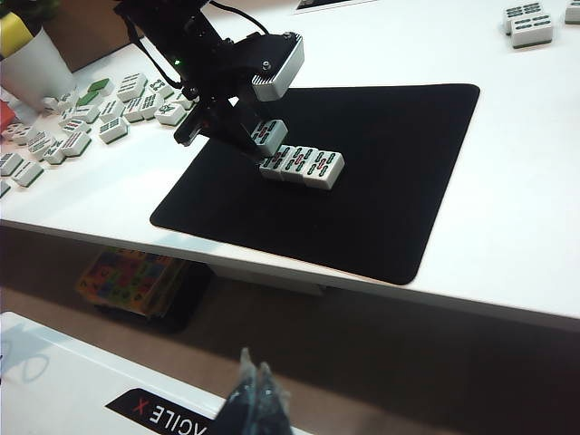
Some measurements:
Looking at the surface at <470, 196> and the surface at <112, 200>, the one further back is the surface at <112, 200>.
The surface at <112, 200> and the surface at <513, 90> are 56.1 cm apart.
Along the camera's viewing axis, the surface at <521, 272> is 34.5 cm out.
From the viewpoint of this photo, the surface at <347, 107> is 56.6 cm away.
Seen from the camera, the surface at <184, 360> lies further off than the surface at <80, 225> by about 64.6 cm.
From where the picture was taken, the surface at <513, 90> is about 47.9 cm away.
